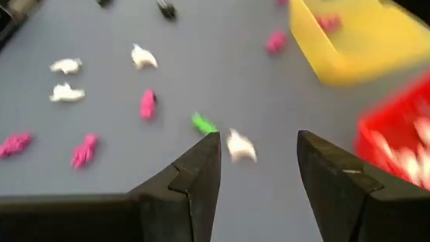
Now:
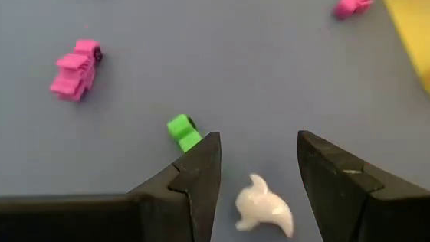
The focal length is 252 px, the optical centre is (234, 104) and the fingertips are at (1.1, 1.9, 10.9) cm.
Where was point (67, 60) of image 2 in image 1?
[144, 101]
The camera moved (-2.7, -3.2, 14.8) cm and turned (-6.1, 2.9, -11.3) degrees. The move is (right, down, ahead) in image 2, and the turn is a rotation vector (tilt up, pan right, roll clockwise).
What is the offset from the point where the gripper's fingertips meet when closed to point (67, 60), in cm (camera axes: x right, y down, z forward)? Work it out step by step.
In image 1: (144, 101)
Lens distortion: small
Corrected for the turn = (144, 101) rotated by (6.1, -2.9, 11.3) degrees = (133, 54)
Shift in x = 133 - 67 = 66 px
Pixels from centre = 133 - 234 = -101 px
Depth = (focal length * move right - pixels from centre * move ahead) / shift = (252 * (-2.7) - (-101) * 14.8) / 66 = (-680.4 - (-1494.8)) / 66 = 814.4 / 66 = 12.3 cm
Right of the camera: about -8.3 cm
Down from the camera: about -2.2 cm
Offset = (right, down, depth) - fingertips = (-8.3, -2.2, 12.3) - (1.1, 1.9, 10.9) = (-9.4, -4.1, 1.4) cm
Between the fingers? no
